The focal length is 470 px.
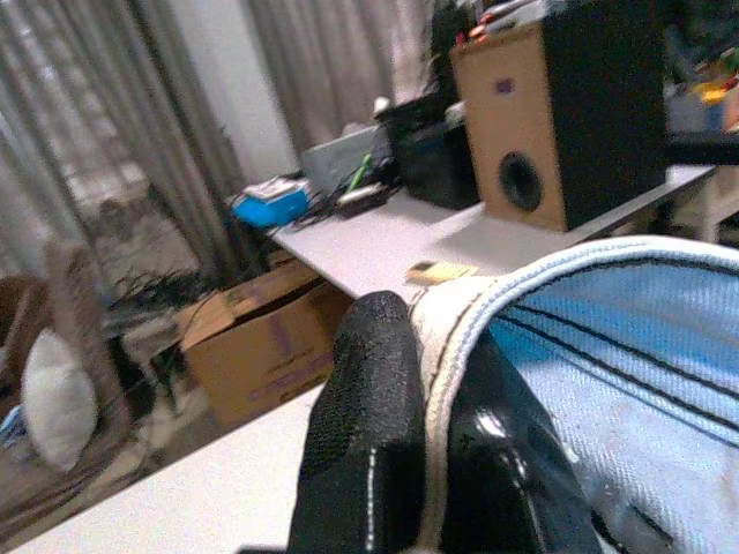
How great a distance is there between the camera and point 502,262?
0.83 m

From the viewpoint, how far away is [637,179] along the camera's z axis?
0.85m

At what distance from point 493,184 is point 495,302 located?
0.95 m

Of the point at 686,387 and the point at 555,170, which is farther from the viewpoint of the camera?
the point at 555,170

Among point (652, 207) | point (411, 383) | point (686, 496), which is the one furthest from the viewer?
point (652, 207)

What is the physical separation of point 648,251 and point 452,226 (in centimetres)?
98.2

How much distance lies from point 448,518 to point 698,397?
0.189ft

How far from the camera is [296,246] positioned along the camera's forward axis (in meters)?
1.25

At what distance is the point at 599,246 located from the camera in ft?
0.23

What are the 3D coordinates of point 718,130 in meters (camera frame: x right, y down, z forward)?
(0.679, -0.289, 0.914)

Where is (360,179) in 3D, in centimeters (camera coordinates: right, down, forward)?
(-3.2, -29.8, 142.4)

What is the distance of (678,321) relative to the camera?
0.08 meters

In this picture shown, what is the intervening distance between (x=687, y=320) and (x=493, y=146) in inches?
35.35

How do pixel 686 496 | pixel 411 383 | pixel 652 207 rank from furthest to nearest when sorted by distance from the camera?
pixel 652 207 > pixel 686 496 > pixel 411 383

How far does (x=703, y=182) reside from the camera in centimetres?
90.3

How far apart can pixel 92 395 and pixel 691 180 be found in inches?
54.87

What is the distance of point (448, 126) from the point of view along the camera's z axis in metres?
1.05

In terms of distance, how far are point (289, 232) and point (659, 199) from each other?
3.045ft

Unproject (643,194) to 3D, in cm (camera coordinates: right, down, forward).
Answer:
(51.0, -15.7, 87.7)

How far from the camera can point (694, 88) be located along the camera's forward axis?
38.78 inches

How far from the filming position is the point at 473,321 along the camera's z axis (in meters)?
0.07

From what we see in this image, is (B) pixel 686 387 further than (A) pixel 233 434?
No

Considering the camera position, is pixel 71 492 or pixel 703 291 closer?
pixel 703 291
